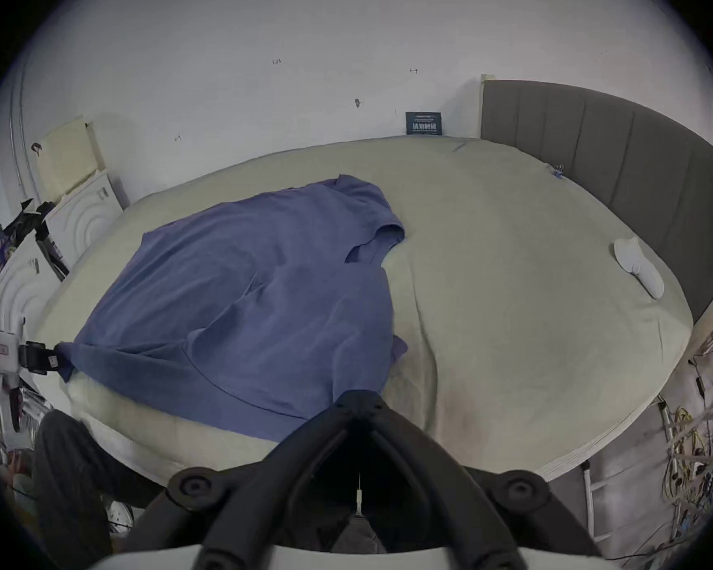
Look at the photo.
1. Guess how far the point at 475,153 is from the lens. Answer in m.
Its depth is about 0.604 m.
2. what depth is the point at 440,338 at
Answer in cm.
About 20.7 cm.
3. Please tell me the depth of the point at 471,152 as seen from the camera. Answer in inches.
The camera is 24.2 in from the point at 471,152.
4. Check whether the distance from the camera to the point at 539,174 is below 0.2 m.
No
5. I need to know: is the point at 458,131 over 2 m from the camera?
No
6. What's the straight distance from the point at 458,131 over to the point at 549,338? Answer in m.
I get 1.169 m.
